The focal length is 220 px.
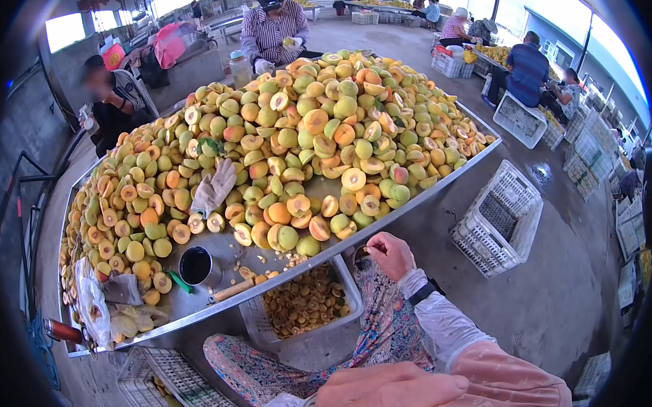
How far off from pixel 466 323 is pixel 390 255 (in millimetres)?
212

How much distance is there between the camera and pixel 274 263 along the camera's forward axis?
0.539 meters

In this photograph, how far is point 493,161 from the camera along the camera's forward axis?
118.9 cm

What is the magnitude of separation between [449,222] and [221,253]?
1.009 meters

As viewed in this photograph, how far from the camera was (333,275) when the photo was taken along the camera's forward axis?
819mm

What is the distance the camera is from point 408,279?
0.393 m

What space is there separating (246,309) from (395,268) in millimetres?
466

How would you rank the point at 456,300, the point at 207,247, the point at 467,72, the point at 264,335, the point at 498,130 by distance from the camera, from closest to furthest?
the point at 207,247 → the point at 264,335 → the point at 456,300 → the point at 498,130 → the point at 467,72

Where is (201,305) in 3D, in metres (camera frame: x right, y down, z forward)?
(-0.330, 0.271, 0.467)

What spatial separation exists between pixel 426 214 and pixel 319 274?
23.84 inches

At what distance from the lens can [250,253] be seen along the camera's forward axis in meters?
0.553

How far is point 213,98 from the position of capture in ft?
1.981

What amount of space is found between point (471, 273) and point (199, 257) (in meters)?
1.097

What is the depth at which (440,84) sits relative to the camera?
189.3cm

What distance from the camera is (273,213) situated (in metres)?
0.558

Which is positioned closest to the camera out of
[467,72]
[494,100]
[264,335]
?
[264,335]

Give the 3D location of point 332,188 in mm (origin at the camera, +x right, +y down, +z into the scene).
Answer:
(20, -47, 700)

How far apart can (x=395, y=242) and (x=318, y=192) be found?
1.199 ft

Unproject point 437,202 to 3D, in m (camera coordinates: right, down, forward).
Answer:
(0.579, -0.001, 1.032)

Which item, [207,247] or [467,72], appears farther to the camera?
[467,72]

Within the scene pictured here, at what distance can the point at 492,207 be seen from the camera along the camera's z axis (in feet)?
3.315

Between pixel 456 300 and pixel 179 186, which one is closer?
pixel 179 186

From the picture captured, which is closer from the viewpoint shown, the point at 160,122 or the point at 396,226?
the point at 160,122
